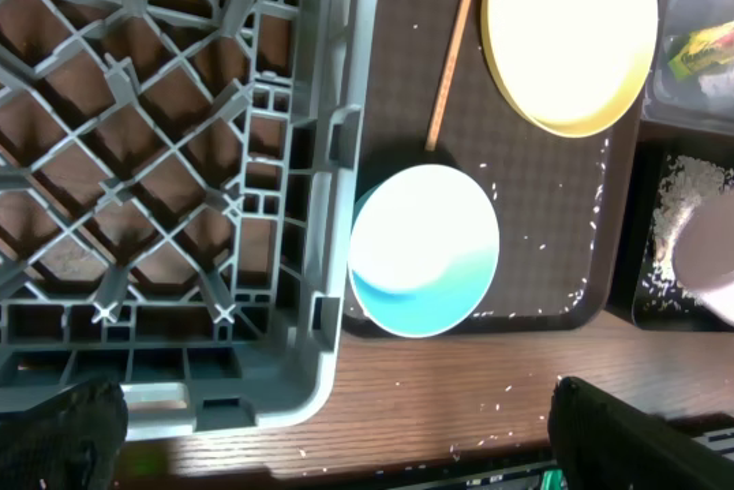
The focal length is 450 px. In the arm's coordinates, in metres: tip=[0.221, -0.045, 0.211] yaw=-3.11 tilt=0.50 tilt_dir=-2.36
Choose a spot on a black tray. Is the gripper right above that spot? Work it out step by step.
Black tray: at (630, 300)
Where the gripper would land: (208, 257)
Error right in the image ≈ 0.369 m
Error up in the image ≈ -0.051 m
Image right, in the arm's axes = (cos(yaw), sin(yaw)) = (cos(-3.11), sin(-3.11)) = (-1.000, -0.032)
Image up, in the arm's axes = (-sin(yaw), cos(yaw)) = (0.032, -1.000)
Move = error right × image right + error up × image up = 0.369 × (-1.000, -0.032) + (-0.051) × (0.032, -1.000) = (-0.371, 0.039) m
Goal = tip + move = (0.221, -0.045) + (-0.371, 0.039) = (-0.150, -0.006) m
Distance to move = √((-0.371)² + 0.039²) = 0.373 m
Lined up (within 0.02 m)? 0.373 ≥ 0.02, so no
